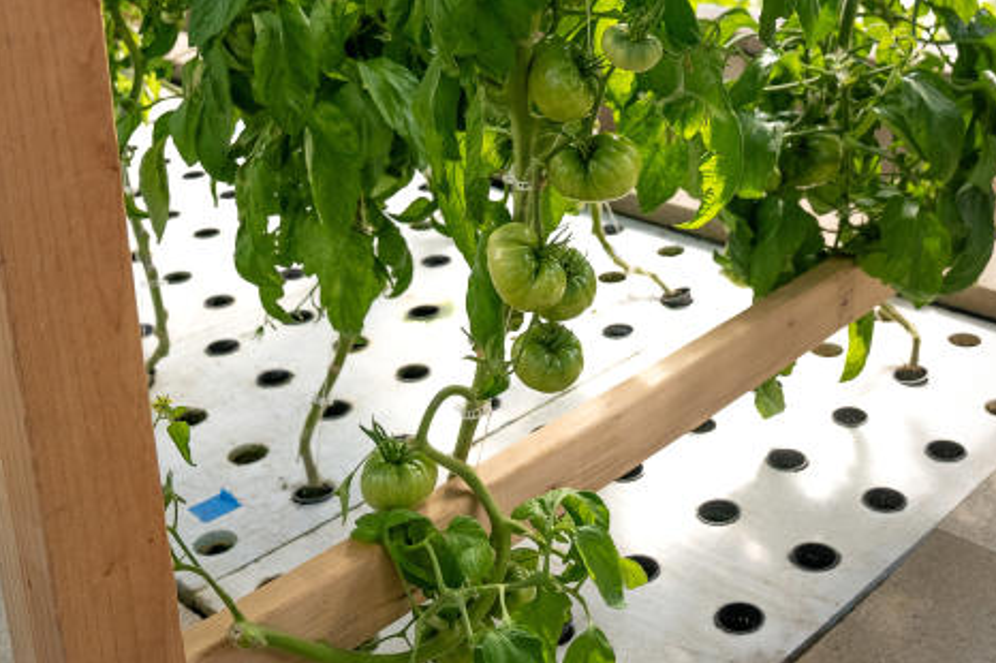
Q: Looking at this picture, how long is the cluster of green tomatoes at (573, 178)? No need to be exact.
A: Around 32 cm.
Q: Any idea how wide the cluster of green tomatoes at (573, 178) is? No need to be exact.
A: Around 11 cm.
Q: Find the depth of the cluster of green tomatoes at (573, 178). No need to be exact.
A: Around 177 cm.
